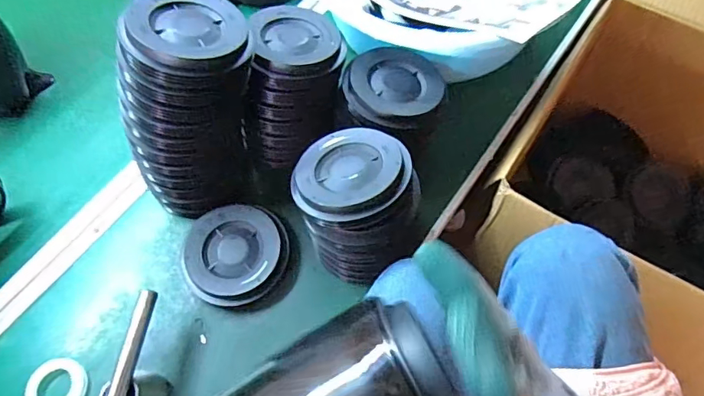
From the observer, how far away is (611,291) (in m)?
0.414

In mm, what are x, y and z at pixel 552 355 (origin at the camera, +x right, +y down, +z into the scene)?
(171, 135, 418)

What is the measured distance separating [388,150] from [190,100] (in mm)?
211

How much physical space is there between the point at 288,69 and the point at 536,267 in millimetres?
328

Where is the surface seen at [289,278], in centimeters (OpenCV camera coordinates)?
(-7.3, 9.4, 57.1)

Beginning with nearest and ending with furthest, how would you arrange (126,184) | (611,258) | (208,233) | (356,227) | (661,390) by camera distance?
(661,390), (611,258), (356,227), (208,233), (126,184)

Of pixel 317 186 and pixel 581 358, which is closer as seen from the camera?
pixel 581 358

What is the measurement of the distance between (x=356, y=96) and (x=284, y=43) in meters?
0.102

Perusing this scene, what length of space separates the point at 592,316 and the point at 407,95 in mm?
300

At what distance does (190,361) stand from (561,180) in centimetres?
67.8

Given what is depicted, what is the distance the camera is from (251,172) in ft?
2.031

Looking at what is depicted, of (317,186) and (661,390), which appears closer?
(661,390)

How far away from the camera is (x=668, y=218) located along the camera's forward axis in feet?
2.800

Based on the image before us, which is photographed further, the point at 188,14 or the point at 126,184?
the point at 126,184

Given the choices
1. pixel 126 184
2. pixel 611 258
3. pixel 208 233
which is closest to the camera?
pixel 611 258

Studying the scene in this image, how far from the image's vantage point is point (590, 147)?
0.874 m

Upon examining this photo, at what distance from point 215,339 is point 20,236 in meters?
0.300

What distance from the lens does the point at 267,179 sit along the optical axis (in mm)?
629

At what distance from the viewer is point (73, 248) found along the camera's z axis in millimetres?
595

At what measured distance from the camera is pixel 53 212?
2.064ft

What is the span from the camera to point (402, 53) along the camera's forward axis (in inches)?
22.99

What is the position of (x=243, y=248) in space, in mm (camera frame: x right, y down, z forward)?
(-126, 58, 569)

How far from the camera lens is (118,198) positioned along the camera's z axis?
2.043 ft
